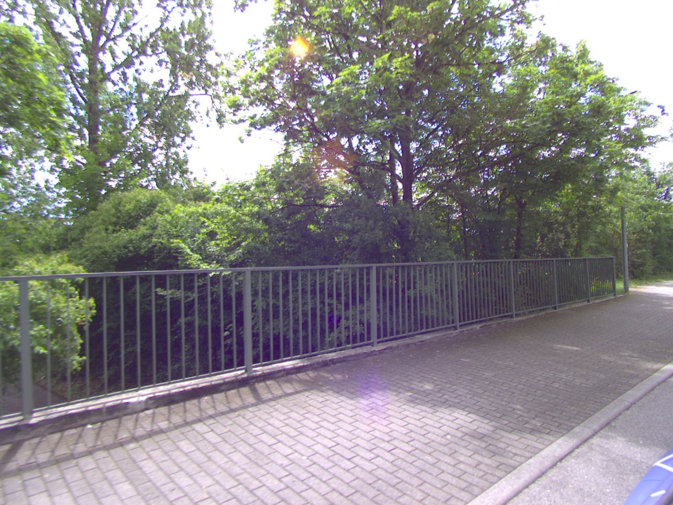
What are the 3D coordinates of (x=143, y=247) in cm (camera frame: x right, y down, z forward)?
(-509, -13, 1128)

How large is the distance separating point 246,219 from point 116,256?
3.74 meters

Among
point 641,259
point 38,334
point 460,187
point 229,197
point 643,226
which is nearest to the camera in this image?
point 460,187

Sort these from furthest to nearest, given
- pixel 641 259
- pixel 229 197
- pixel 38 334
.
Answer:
pixel 641 259 > pixel 38 334 > pixel 229 197

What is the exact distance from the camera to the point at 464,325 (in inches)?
436

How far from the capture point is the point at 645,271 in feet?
69.5

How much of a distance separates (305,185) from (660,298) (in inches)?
390

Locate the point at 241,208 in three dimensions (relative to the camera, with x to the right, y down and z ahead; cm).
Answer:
(-241, -107, 1093)

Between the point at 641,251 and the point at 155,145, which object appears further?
the point at 641,251

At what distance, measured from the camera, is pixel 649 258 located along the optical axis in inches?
863

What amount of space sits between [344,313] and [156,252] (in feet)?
19.2

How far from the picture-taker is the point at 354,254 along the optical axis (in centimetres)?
814

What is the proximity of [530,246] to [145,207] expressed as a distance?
37.8 feet

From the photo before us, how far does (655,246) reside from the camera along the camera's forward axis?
76.2ft

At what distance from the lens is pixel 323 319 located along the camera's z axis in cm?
1054

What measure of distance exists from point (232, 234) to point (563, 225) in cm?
900

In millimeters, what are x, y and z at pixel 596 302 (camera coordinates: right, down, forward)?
(6384, 1167, 11047)

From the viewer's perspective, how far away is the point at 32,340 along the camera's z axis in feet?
54.1

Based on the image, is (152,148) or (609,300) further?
(152,148)

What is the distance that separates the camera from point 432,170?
1062 centimetres

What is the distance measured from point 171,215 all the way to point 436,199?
21.3 ft

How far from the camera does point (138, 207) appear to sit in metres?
13.6

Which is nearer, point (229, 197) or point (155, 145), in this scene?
point (229, 197)
